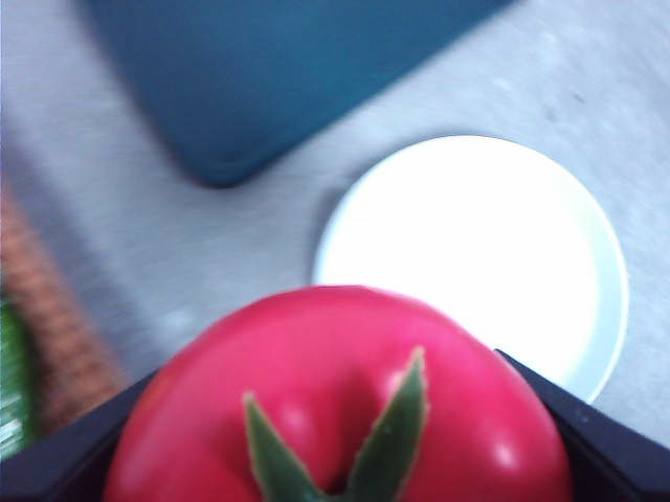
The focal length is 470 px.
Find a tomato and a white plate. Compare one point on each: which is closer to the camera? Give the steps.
Tomato: pixel (335, 402), depth: about 7.5 cm
White plate: pixel (482, 251), depth: about 30.1 cm
Compare the depths: 7.5 < 30.1
Closer: tomato
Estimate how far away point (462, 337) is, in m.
0.09
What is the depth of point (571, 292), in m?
0.30
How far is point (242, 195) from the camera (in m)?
0.29
